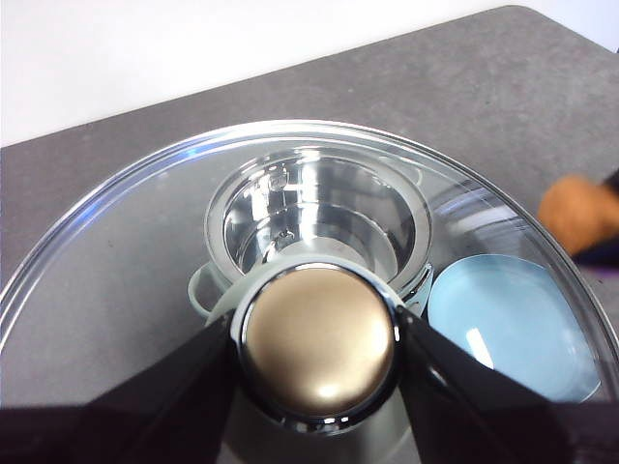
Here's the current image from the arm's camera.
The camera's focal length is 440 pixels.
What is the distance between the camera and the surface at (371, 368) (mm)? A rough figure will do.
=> 105 millimetres
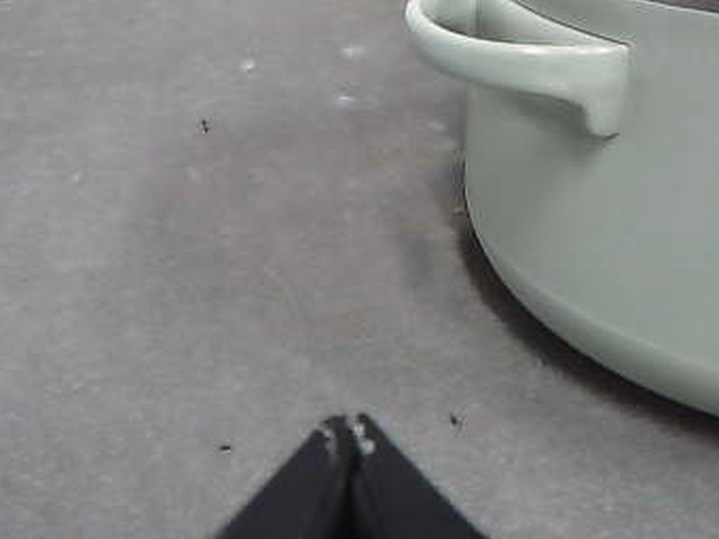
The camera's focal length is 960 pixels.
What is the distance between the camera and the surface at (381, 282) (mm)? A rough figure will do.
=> 373 millimetres
